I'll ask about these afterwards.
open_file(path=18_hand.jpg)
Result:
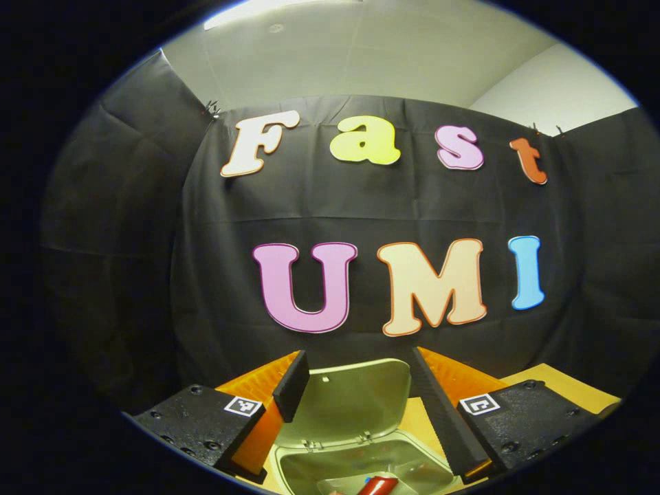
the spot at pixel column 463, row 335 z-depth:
51cm
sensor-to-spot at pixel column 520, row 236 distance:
52cm
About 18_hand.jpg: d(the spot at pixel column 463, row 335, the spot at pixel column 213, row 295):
77cm
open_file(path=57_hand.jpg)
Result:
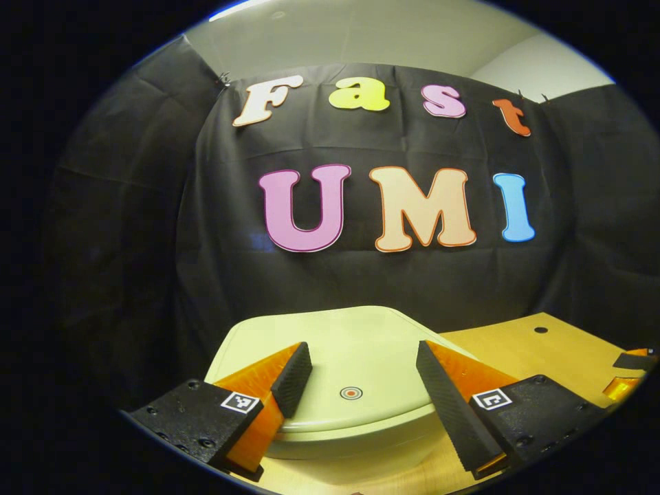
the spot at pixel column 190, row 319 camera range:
73cm
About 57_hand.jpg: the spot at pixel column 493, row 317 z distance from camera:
60cm
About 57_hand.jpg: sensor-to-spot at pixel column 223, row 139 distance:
66cm
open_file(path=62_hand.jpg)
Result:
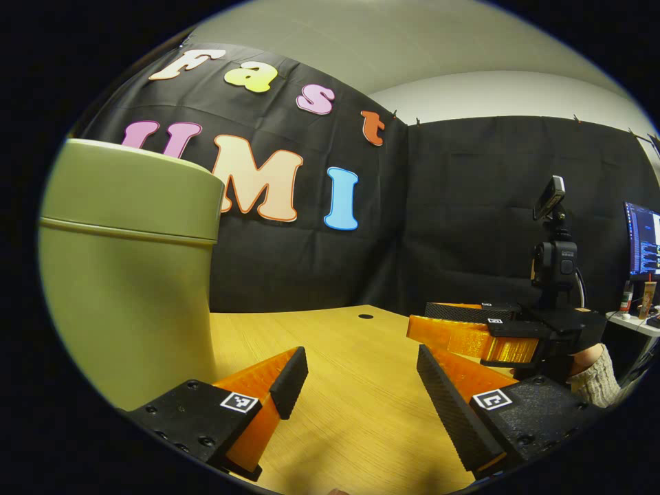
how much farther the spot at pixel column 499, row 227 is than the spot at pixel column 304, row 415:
57cm
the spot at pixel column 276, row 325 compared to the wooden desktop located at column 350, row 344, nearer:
The wooden desktop located at column 350, row 344
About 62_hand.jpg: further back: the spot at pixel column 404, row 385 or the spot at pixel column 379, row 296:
The spot at pixel column 379, row 296
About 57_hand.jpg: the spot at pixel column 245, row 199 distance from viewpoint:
66cm
